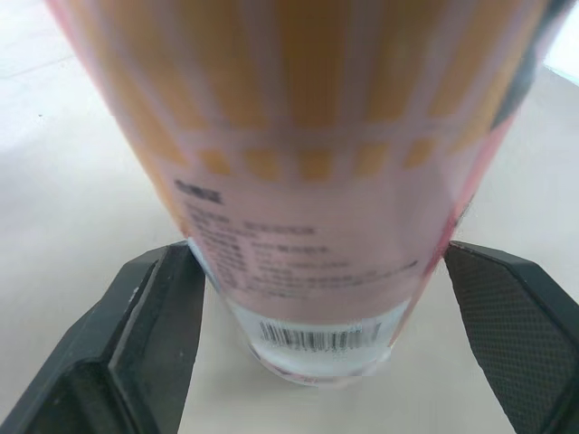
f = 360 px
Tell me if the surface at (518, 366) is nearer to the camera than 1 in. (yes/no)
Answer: No.
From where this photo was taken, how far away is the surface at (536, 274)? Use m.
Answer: Roughly 0.070 m.
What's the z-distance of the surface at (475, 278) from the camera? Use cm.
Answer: Depth: 8.2 cm.
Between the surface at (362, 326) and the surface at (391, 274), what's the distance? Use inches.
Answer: That's roughly 0.7 in.
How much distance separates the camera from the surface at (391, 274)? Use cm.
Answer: Looks like 6.2 cm.
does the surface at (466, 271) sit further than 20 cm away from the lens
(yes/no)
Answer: No.
